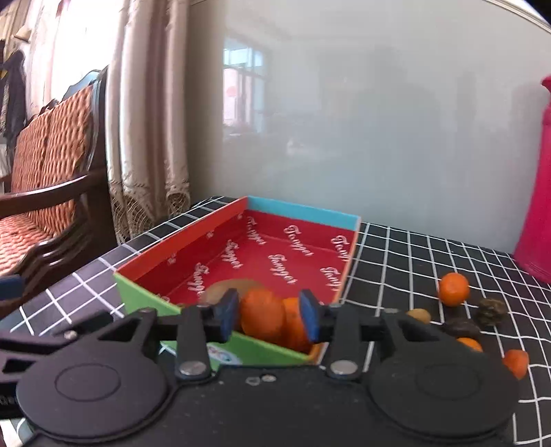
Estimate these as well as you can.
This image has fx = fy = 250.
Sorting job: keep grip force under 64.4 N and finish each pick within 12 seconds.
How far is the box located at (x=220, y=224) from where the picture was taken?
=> 33.0 centimetres
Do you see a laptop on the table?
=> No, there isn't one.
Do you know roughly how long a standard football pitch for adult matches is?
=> It is usually about 100 to 110 metres long.
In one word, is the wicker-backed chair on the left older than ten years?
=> Unknown; a photo can't show its age.
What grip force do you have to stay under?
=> 64.4 N
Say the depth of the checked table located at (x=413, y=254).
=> 35.2 centimetres
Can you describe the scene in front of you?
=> A dark table surface with a white grid pattern holds an open box with red, green and blue sides, with some round orange and brown items in it. More small orange, tan and dark round items lie on the right, and a black gripper is in the foreground. Behind are a pale glossy panel, a curtain and a wooden chair with a woven back.
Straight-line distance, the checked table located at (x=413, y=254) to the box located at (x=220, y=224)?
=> 29.0 centimetres
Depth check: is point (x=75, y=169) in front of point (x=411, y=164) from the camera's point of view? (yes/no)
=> no
